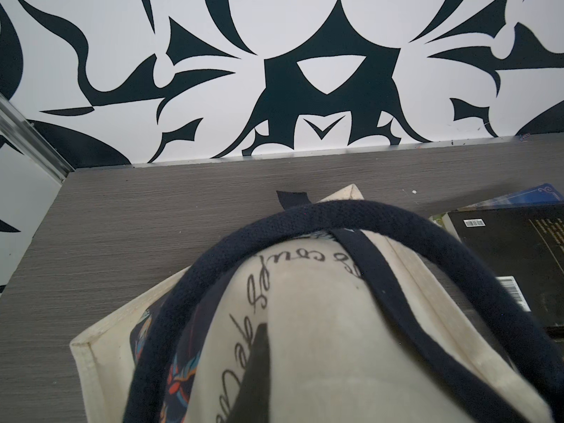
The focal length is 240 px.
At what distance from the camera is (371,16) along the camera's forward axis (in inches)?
14.13

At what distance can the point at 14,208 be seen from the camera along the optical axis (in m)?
0.431

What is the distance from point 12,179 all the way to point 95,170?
0.134m

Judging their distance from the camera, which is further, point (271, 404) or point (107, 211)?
point (107, 211)

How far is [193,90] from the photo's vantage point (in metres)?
0.417

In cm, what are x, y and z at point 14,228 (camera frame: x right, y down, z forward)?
(-51.9, 3.1, 43.0)

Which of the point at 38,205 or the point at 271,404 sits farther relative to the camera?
the point at 38,205

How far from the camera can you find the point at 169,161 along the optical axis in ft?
1.740

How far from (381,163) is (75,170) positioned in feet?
2.284

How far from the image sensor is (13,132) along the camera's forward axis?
1.382 feet

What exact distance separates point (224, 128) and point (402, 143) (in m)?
0.398

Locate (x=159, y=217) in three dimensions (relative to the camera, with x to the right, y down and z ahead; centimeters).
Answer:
(-23.0, 1.0, 43.3)

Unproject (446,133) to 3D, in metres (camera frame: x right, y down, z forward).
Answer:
(0.364, -0.163, 0.541)

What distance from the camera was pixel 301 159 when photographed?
0.514 m

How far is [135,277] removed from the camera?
0.372m

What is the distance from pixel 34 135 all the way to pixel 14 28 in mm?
198

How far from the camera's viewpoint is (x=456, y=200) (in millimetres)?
454

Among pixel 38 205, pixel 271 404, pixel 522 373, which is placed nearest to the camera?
pixel 271 404

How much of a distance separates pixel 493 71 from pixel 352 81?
25.7 cm

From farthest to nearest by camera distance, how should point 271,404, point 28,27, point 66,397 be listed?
1. point 28,27
2. point 66,397
3. point 271,404

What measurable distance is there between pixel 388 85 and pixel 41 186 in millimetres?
739

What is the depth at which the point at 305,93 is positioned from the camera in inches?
17.38
